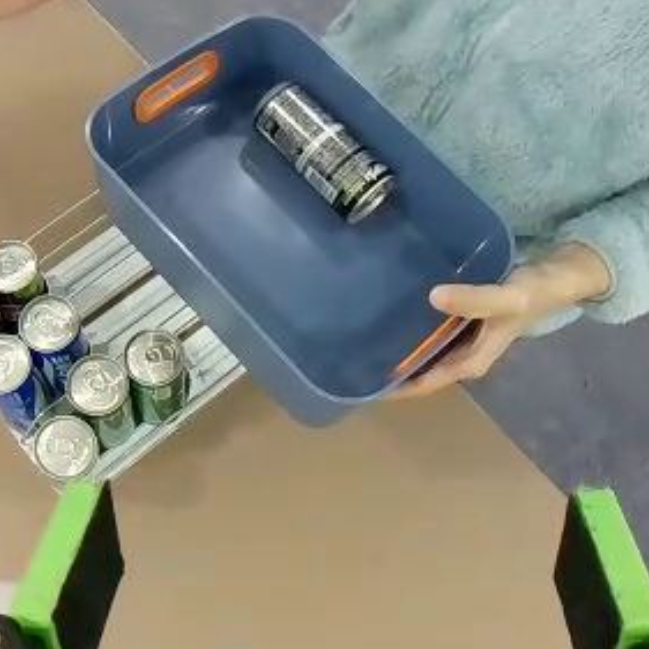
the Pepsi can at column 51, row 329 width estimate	4.7 cm
